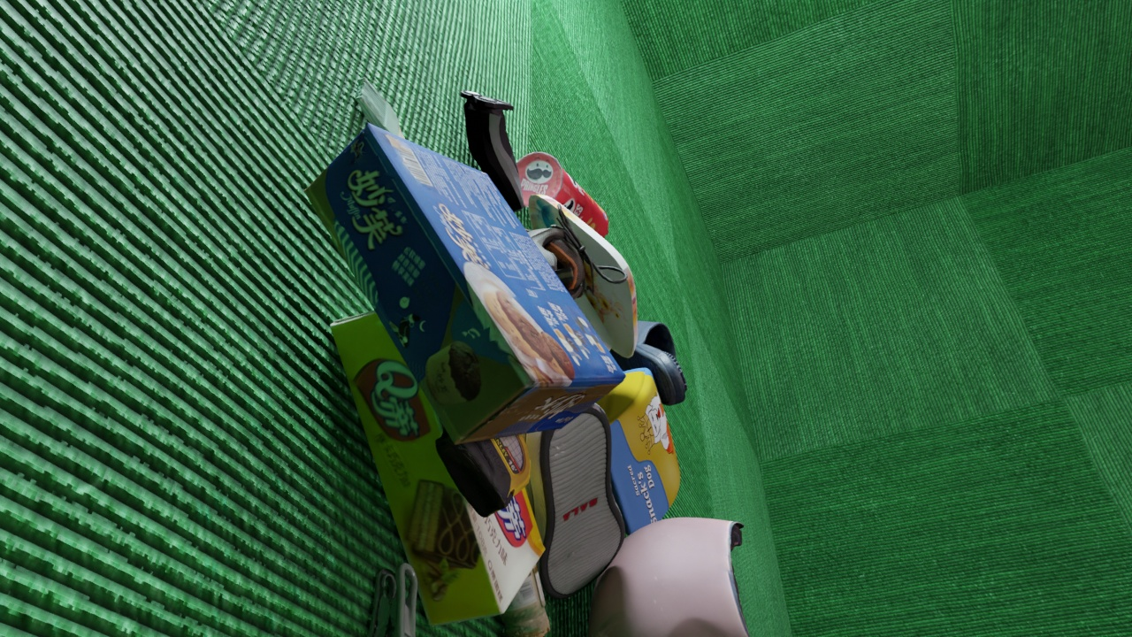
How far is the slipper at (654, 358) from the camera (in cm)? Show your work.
Opposite edges: (612, 351), (673, 405)
Physical size across the line of sight ≈ 11.7 cm
Apparent size = √((673 - 612)² + (405 - 351)²) = 81 px
Focal length ≈ 810 px
Distance = focal length · physical size / apparent size = 810 · 11.7 / 81 = 117.0 cm
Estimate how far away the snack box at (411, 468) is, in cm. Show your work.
Opposite edges: (371, 313), (475, 617)
Physical size across the line of sight ≈ 24.3 cm
Apparent size = √((475 - 371)² + (617 - 313)²) = 321 px
Distance = focal length · physical size / apparent size = 810 · 24.3 / 321 = 61.3 cm
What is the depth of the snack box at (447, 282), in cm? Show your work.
Opposite edges: (355, 138), (556, 428)
Physical size across the line of sight ≈ 24.3 cm
Apparent size = √((556 - 355)² + (428 - 138)²) = 353 px
Distance = focal length · physical size / apparent size = 810 · 24.3 / 353 = 55.8 cm
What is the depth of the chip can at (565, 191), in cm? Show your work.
Opposite edges: (518, 175), (608, 217)
Physical size across the line of sight ≈ 13.6 cm
Apparent size = √((608 - 518)² + (217 - 175)²) = 99 px
Distance = focal length · physical size / apparent size = 810 · 13.6 / 99 = 111.3 cm
